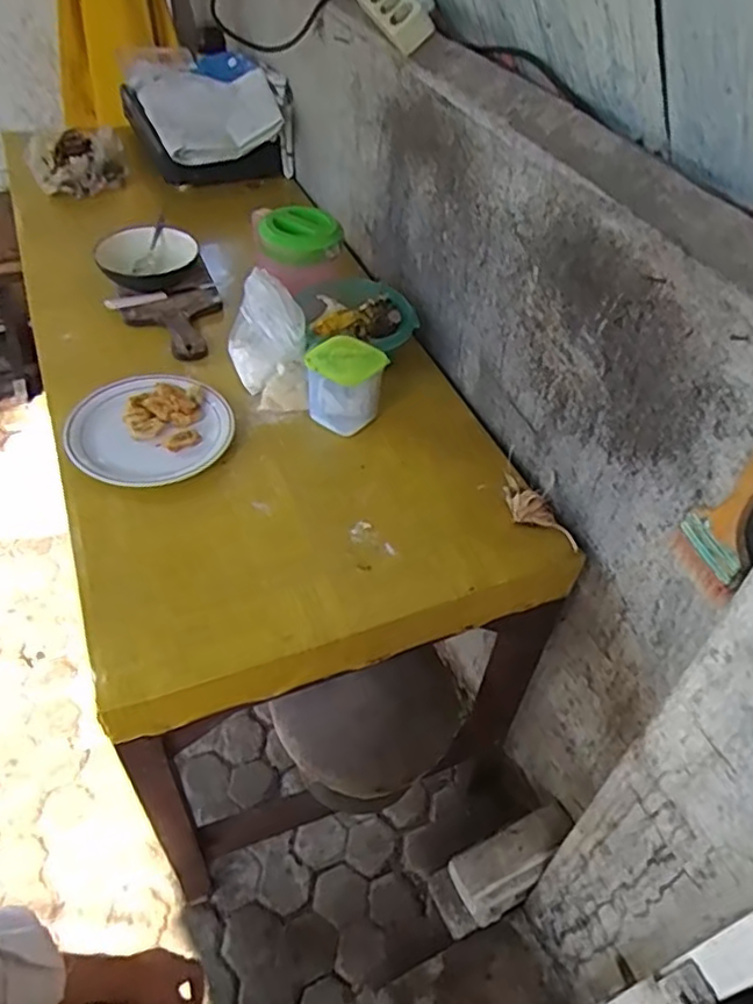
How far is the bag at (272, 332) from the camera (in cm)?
105.2
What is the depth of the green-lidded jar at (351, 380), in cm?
100.9
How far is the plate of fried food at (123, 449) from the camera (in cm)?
97.3
